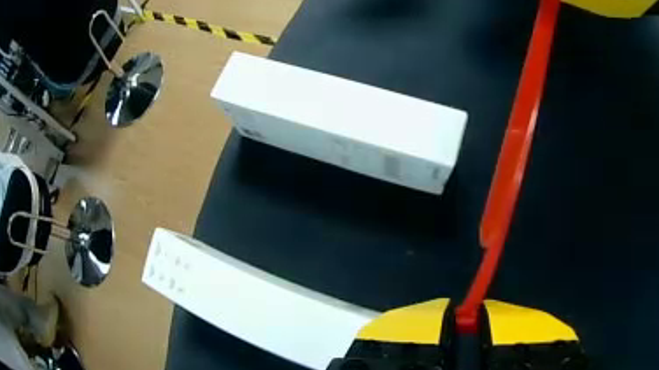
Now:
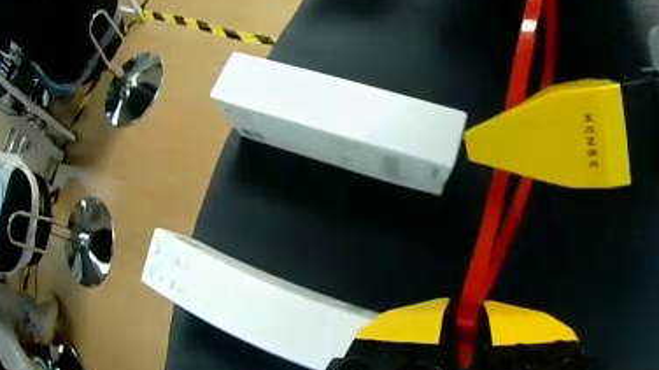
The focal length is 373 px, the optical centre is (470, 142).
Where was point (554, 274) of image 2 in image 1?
[555, 274]
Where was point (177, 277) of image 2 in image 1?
[178, 277]
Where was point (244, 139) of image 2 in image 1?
[244, 139]
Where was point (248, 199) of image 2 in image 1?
[248, 198]
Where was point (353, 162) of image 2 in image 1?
[354, 162]
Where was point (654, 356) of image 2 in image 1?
[654, 355]
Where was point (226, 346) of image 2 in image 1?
[227, 346]
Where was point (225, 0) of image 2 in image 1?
[225, 1]
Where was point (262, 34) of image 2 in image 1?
[262, 34]
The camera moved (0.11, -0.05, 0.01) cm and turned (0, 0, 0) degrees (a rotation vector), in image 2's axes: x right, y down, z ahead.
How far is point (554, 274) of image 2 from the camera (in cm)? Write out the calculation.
Same point in image 1: (555, 274)
Lens distortion: too large to triangulate
Depth ≈ 43.8 cm
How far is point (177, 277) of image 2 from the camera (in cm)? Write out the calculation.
Same point in image 1: (178, 277)
Lens distortion: too large to triangulate
Depth ≈ 25.1 cm
